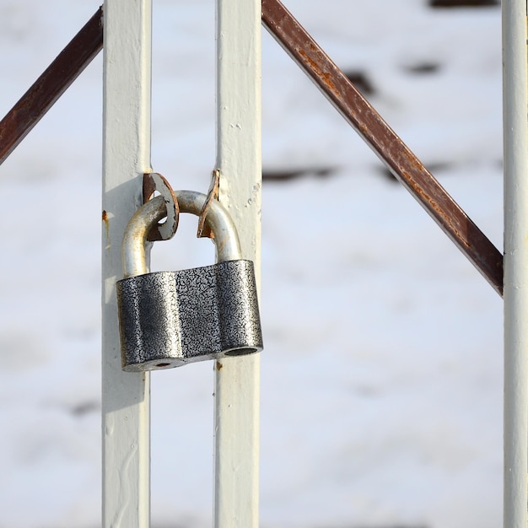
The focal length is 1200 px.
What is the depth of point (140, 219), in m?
0.716
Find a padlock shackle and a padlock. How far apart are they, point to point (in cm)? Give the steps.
Padlock shackle: at (160, 212), depth ≈ 72.0 cm
Padlock: at (186, 297), depth ≈ 69.2 cm
Offset across the image ≈ 5.3 cm
Depth offset = 72.0 − 69.2 = 2.8 cm
Total distance = √(offset across the image² + depth offset²) = √(5.3² + 2.8²) = 6.0 cm
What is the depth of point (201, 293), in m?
0.693
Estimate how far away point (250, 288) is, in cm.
69.1
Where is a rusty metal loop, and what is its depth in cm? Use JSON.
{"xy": [170, 206], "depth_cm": 71.6}
